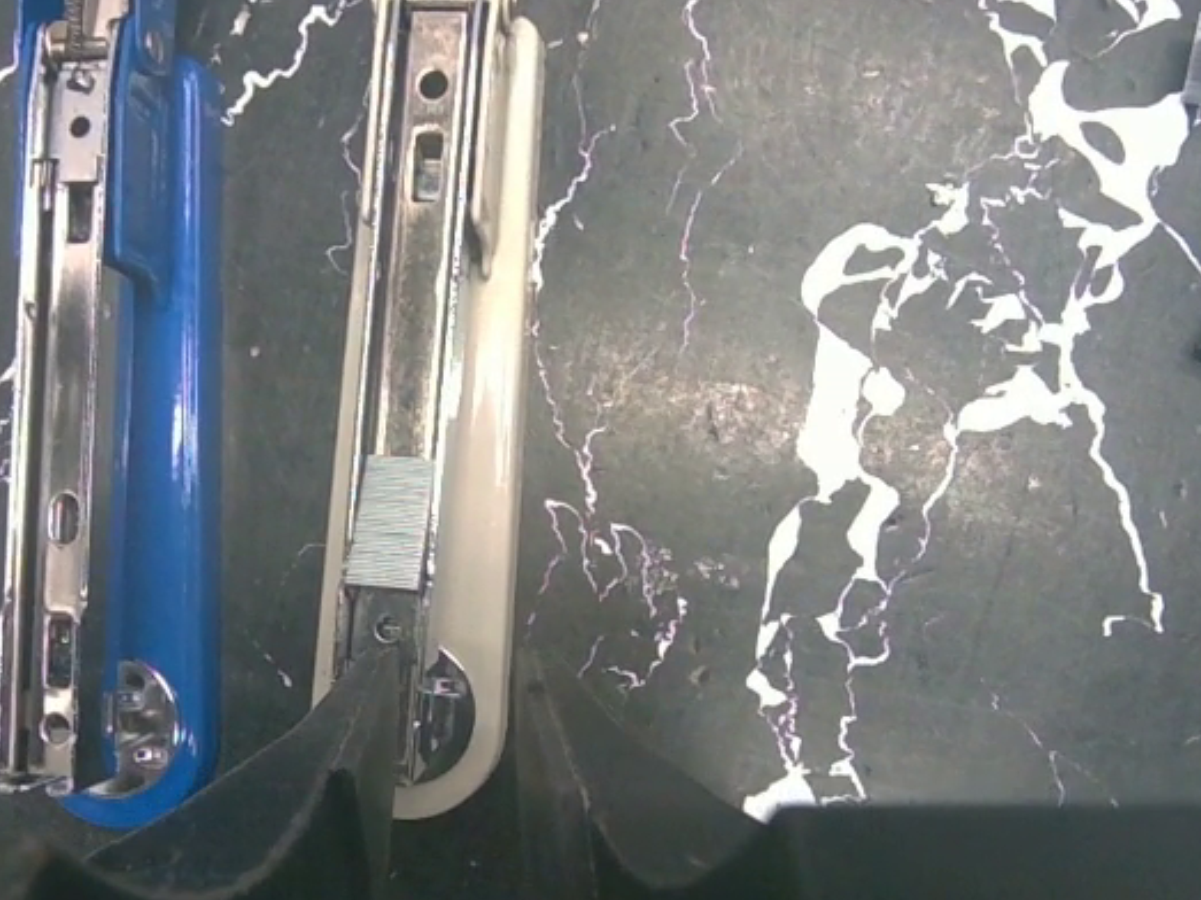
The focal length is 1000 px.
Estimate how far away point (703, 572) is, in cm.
18.8
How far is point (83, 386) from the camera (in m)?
0.176
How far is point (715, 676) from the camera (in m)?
0.188
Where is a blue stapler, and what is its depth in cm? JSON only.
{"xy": [106, 634], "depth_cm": 18.0}
